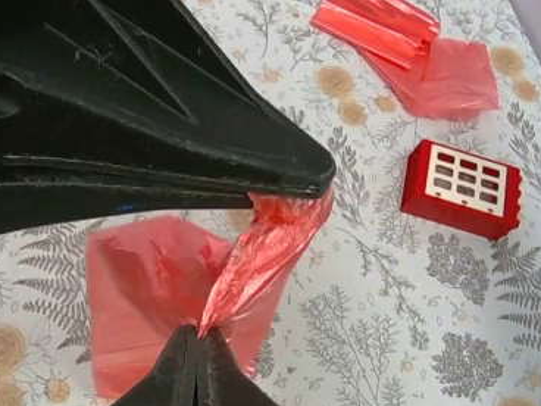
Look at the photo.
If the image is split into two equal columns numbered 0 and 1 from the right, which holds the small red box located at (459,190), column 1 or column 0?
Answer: Column 0.
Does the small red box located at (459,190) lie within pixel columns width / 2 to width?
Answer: Yes.
